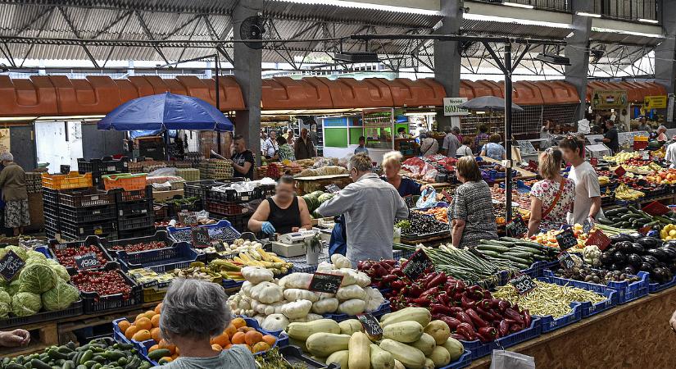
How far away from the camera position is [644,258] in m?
5.38

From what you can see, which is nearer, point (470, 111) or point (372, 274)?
point (372, 274)

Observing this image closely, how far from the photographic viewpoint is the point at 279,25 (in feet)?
54.9

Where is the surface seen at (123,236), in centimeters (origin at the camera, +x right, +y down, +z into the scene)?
(-261, 63, 792)

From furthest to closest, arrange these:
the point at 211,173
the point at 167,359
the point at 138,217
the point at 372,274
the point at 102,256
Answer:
the point at 211,173 > the point at 138,217 > the point at 102,256 > the point at 372,274 > the point at 167,359

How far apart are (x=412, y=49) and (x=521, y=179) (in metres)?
9.60

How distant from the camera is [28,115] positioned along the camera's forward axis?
40.1 ft

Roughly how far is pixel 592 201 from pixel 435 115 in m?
12.7

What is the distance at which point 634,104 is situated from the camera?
27.0 m

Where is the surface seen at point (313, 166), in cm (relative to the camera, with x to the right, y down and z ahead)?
(-53, -40, 1407)

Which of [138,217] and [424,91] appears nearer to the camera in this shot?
[138,217]

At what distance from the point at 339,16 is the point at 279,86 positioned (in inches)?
121

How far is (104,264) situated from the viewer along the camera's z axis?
18.6ft

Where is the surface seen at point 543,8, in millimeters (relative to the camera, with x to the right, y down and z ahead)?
(7110, -6076, 22500)

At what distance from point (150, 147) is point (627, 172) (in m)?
11.1

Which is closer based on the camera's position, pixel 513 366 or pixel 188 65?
pixel 513 366

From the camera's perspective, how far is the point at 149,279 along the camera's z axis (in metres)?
5.24

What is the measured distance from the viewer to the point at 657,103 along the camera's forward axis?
87.0ft

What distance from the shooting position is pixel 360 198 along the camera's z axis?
5113mm

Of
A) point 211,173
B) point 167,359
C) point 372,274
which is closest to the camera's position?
point 167,359

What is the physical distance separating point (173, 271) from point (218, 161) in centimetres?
652

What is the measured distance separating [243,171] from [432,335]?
8.16 meters

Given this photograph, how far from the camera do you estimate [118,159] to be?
31.4ft
